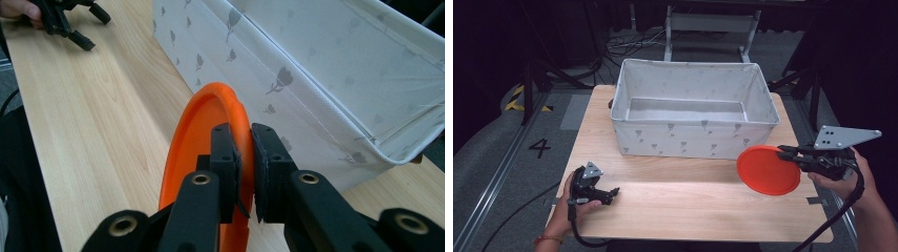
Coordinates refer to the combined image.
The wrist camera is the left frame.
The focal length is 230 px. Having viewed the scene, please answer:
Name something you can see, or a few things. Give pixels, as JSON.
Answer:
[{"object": "orange plate", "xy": [203, 152]}]

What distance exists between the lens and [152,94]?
1.362 feet

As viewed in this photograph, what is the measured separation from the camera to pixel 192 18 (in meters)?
0.324

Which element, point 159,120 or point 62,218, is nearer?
point 62,218

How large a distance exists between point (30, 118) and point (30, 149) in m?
0.069

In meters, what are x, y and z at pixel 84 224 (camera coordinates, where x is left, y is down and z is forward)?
(0.172, 0.123, 0.283)

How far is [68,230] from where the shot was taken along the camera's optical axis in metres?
0.277

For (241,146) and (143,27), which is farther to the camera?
(143,27)

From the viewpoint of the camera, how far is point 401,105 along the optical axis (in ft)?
1.291

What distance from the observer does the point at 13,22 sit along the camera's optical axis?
45.5 cm

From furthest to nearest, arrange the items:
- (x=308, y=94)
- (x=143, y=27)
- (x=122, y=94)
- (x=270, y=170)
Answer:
(x=143, y=27), (x=122, y=94), (x=308, y=94), (x=270, y=170)

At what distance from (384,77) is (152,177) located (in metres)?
0.428

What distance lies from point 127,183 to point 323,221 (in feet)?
1.025

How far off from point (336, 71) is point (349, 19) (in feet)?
0.332

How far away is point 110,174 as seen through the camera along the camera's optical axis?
0.321 m

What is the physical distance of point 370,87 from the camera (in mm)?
430

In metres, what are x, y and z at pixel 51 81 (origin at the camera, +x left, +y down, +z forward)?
(0.298, -0.077, 0.393)

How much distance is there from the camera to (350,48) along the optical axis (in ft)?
1.420
